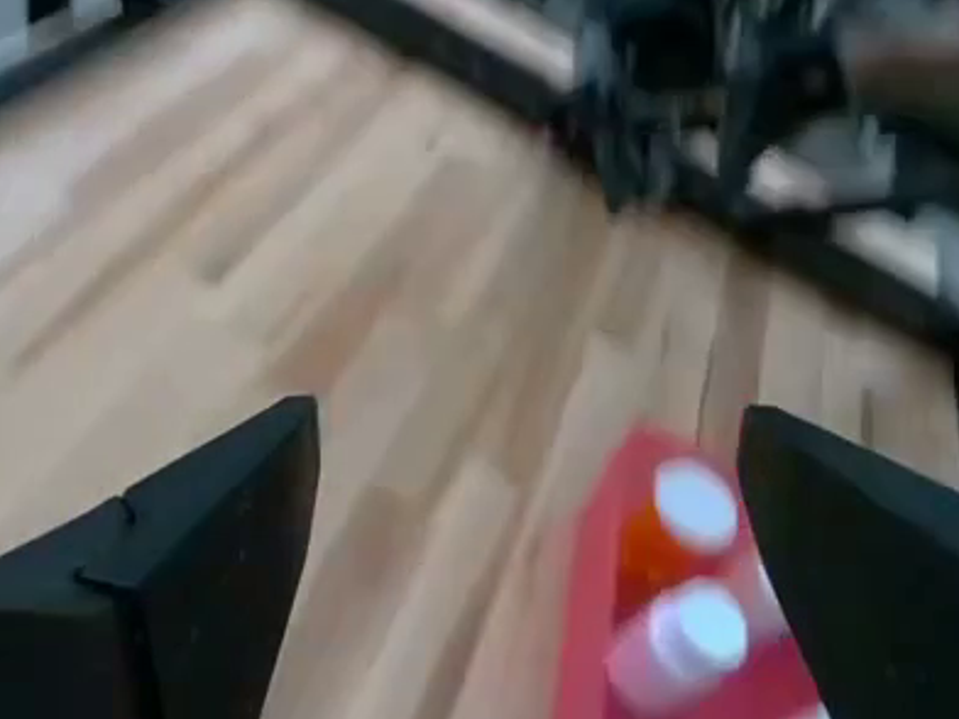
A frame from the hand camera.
Is the white cap at pixel [696, 505] too wide relative to a 10 centimetres gripper opening? Answer yes or no.
No
Without touching the camera, which way should the white cap at pixel [696, 505] be moved sideways so that it's centred horizontally in the frame?
Left
where is the white cap at pixel [696, 505] relative to the small cylindrical pill bottle at pixel [678, 646] in camera left/right, up/down, forward/back terms?
Right by 2.2 centimetres, up by 5.2 centimetres and forward by 5.1 centimetres
